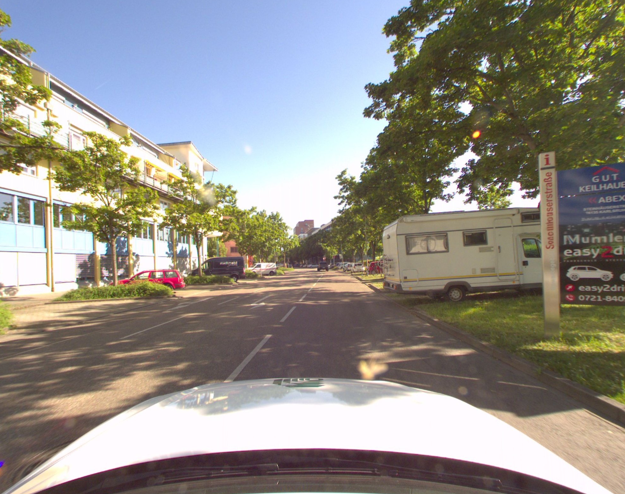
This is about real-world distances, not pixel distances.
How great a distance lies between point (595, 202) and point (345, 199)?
84.2 feet

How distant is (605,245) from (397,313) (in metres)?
5.04

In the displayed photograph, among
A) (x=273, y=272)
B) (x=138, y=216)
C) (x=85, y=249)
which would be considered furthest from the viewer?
(x=273, y=272)

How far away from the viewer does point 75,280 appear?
68.4 feet

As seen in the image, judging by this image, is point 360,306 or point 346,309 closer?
point 346,309

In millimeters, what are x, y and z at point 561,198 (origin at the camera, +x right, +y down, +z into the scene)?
(4202, -808, 5560)

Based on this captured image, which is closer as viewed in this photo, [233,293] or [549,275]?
[549,275]

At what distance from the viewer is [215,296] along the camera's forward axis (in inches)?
650

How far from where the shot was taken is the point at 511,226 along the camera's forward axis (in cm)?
1021

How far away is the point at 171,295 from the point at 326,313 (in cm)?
1061

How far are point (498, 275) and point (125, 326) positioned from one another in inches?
451

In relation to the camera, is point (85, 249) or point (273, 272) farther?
point (273, 272)

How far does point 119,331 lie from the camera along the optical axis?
7.70 m

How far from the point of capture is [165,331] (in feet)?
24.0

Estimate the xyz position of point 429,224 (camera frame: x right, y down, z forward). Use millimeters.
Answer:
(3743, -703, 10303)

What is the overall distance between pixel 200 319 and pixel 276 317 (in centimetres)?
245

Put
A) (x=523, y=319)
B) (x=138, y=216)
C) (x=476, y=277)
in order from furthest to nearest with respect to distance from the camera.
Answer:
(x=138, y=216)
(x=476, y=277)
(x=523, y=319)

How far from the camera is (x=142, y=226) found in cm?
1636

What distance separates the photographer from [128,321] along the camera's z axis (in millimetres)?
9473

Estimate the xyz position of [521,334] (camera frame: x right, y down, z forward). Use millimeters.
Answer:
(3901, 1636, 5993)

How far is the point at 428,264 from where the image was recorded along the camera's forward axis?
33.5 ft

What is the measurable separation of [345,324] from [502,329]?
10.6ft

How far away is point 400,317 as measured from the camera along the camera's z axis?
8.55 m
